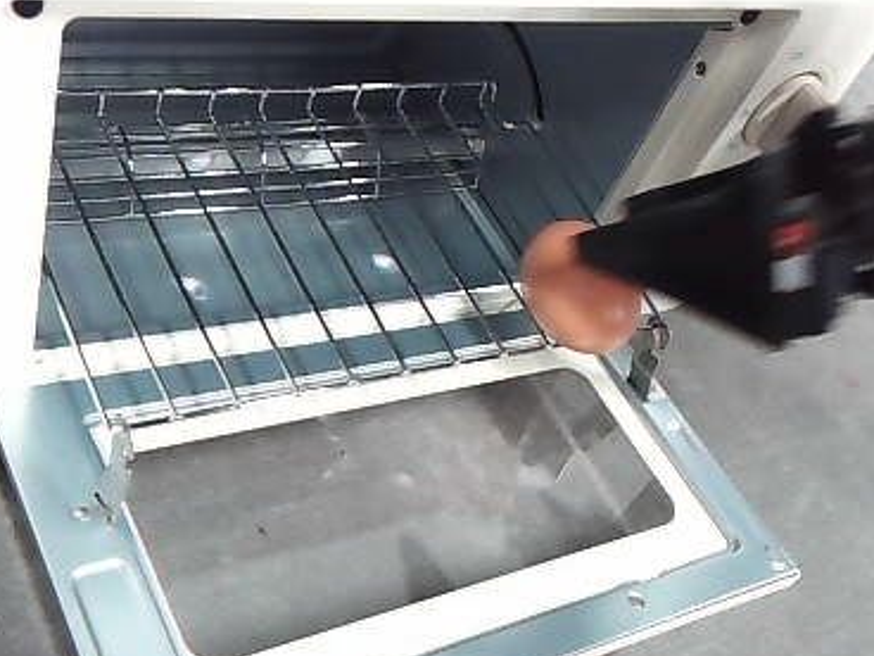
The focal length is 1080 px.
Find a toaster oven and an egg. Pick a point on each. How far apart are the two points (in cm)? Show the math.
Toaster oven: pixel (214, 172), depth ≈ 51.9 cm
Egg: pixel (585, 307), depth ≈ 40.8 cm
Gap across the image ≈ 17.7 cm
Depth gap = 51.9 − 40.8 = 11.1 cm
Straight-line distance = √(gap across the image² + depth gap²) = √(17.7² + 11.1²) = 20.9 cm
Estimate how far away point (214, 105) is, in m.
0.54
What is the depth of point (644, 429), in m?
0.49
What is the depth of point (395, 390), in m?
0.48
